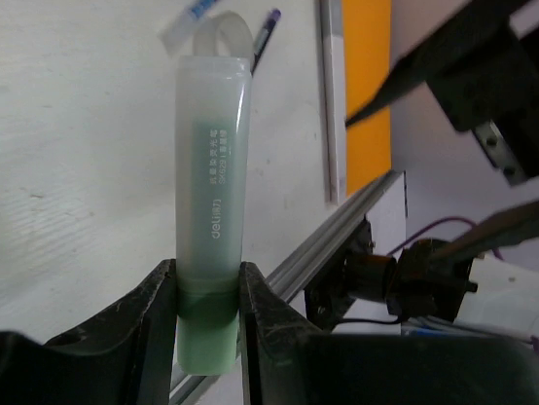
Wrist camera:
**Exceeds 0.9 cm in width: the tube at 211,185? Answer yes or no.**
Yes.

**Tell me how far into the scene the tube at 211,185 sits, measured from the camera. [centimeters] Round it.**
Roughly 12 cm.

